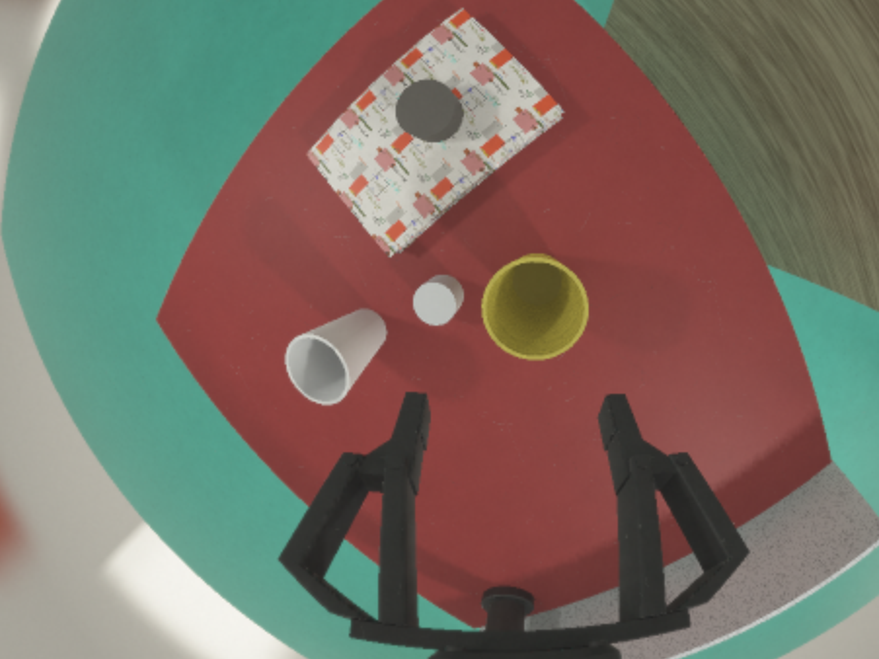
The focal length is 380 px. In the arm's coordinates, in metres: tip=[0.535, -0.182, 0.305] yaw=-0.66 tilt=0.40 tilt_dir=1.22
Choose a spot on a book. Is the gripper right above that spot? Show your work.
Book: pixel (431, 172)
Where the gripper would land: (533, 279)
Offset right in the image ~ -0.091 m
Offset up in the image ~ 0.096 m
Image right, in the arm's axes = (cos(yaw), sin(yaw)) = (cos(-0.66), sin(-0.66)) = (0.790, -0.613)
Image up, in the arm's axes = (-sin(yaw), cos(yaw)) = (0.613, 0.790)
Move = offset right * image right + offset up * image up = -0.091 * (0.790, -0.613) + 0.096 * (0.613, 0.790) = (-0.013, 0.132) m
Target = tip + move = (0.535, -0.182) + (-0.013, 0.132) = (0.522, -0.050) m
Distance to move = sqrt((-0.013)**2 + 0.132**2) = 0.133 m
Lined up (within 0.02 m)? 0.133 >= 0.02, so no
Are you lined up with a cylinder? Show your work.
Cylinder: pixel (437, 299)
Where the gripper would land: (533, 279)
Offset right in the image ~ -0.084 m
Offset up in the image ~ -0.016 m
Image right, in the arm's axes = (cos(yaw), sin(yaw)) = (cos(-0.66), sin(-0.66)) = (0.790, -0.613)
Image up, in the arm's axes = (-sin(yaw), cos(yaw)) = (0.613, 0.790)
Move = offset right * image right + offset up * image up = -0.084 * (0.790, -0.613) + (-0.016) * (0.613, 0.790) = (-0.076, 0.039) m
Target = tip + move = (0.535, -0.182) + (-0.076, 0.039) = (0.459, -0.143) m
Distance to move = sqrt((-0.076)**2 + 0.039**2) = 0.085 m
Lined up (within 0.02 m)? 0.085 >= 0.02, so no
